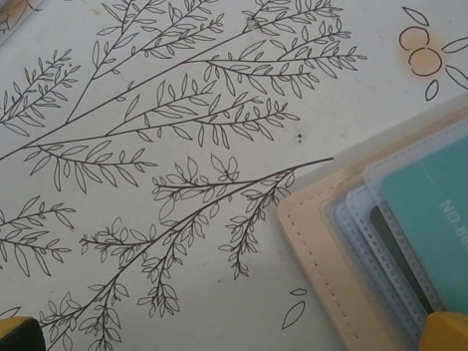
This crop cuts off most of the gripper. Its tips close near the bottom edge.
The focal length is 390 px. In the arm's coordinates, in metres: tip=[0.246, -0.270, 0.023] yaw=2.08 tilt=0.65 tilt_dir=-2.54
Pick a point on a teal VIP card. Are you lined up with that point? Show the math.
Teal VIP card: pixel (467, 203)
Where the gripper would land if it went straight down: (235, 325)
Offset right in the image ≈ 0.060 m
Offset up in the image ≈ 0.031 m
Image right, in the arm's axes = (cos(yaw), sin(yaw)) = (cos(2.08), sin(2.08)) = (-0.487, 0.873)
Image up, in the arm's axes = (-sin(yaw), cos(yaw)) = (-0.873, -0.487)
Move = offset right * image right + offset up * image up = 0.060 * (-0.487, 0.873) + 0.031 * (-0.873, -0.487) = (-0.056, 0.037) m
New position = tip + move = (0.246, -0.270) + (-0.056, 0.037) = (0.190, -0.233) m
Distance to move = sqrt((-0.056)^2 + 0.037^2) = 0.067 m
Lined up (within 0.02 m)? 0.067 >= 0.02, so no
